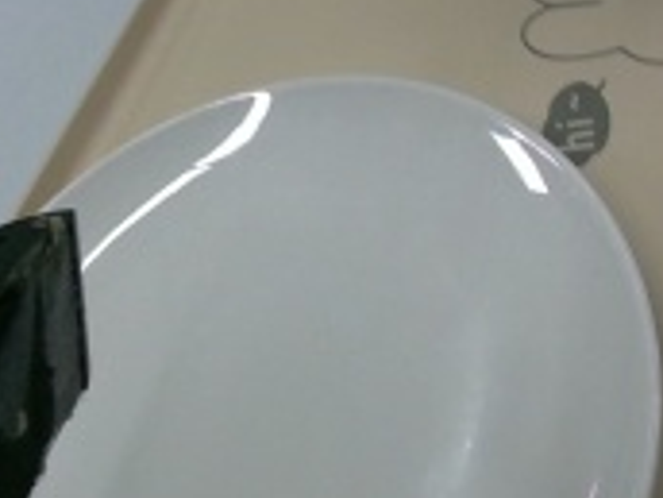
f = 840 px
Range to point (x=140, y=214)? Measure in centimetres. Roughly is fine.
Roughly 28 cm
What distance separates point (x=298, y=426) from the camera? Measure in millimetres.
Roughly 213 mm
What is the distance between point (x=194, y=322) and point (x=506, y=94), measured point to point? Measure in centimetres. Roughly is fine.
Roughly 12 cm
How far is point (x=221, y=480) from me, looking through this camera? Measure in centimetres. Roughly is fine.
Roughly 21 cm
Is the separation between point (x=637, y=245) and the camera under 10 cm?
No
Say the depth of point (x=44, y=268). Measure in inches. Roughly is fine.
Roughly 3 in
